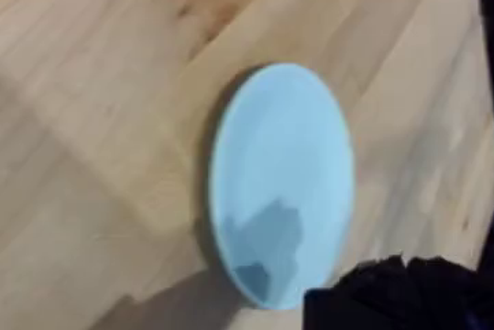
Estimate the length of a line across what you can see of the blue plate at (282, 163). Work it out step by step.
Physical size ≈ 11.3 cm
Edge pixels: (281, 63), (281, 308)
Size in the image = 308 - 63 = 245 px
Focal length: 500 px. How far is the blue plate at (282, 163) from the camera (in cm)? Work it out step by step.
Distance from the camera = focal length × physical size / size in the image = 500 × 11.3 / 245 = 23.1 cm
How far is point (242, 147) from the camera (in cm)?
20.8
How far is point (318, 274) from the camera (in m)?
0.261
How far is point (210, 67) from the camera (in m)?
0.197
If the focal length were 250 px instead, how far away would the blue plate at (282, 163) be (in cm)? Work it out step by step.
Distance from the camera = focal length × physical size / size in the image = 250 × 11.3 / 245 = 11.5 cm
